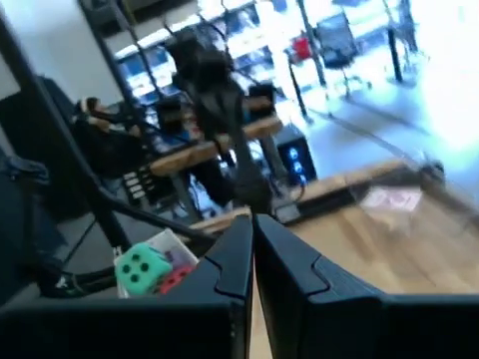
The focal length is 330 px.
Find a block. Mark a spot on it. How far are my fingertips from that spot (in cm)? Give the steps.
Where the fingertips would meet: at (257, 234), depth ~ 10.9 cm
Block: at (143, 265), depth ~ 61.3 cm
Ahead = object depth - fingertip depth = 61.3 - 10.9 = 50.4 cm
Right of the fingertips ~ -16.7 cm
Down from the fingertips ~ 14.6 cm
Distance = sqrt(ahead**2 + right**2 + down**2) = sqrt(50.4**2 + (-16.7)**2 + 14.6**2) = 55.1 cm
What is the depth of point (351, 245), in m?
0.659
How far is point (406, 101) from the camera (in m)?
3.788
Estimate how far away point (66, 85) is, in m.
4.036
